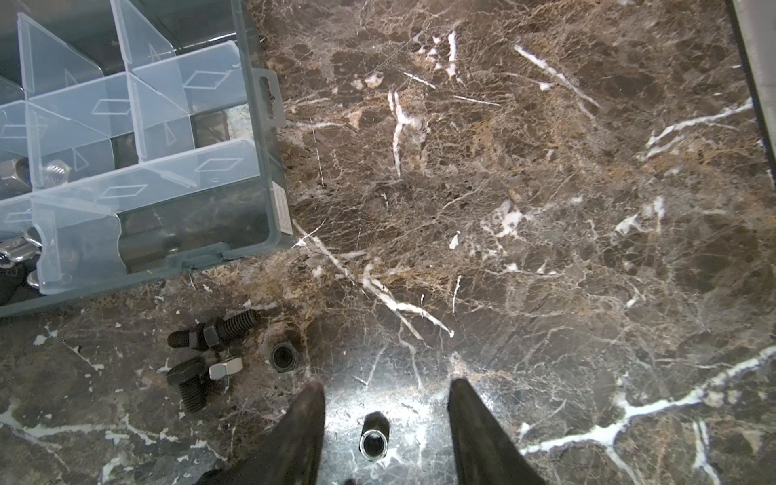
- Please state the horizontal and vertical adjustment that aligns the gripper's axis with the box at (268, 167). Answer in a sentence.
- Slide 8 cm left and 5 cm up.
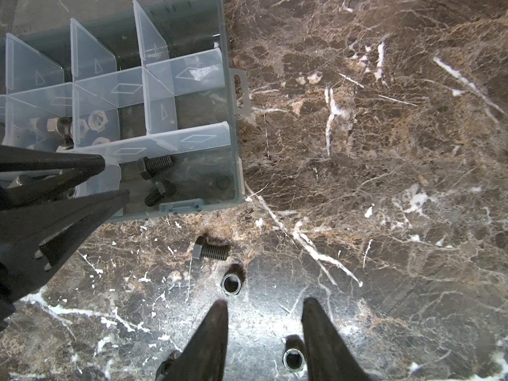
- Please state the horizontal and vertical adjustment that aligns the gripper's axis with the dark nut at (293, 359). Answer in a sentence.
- Slide 3 cm right and 14 cm down.
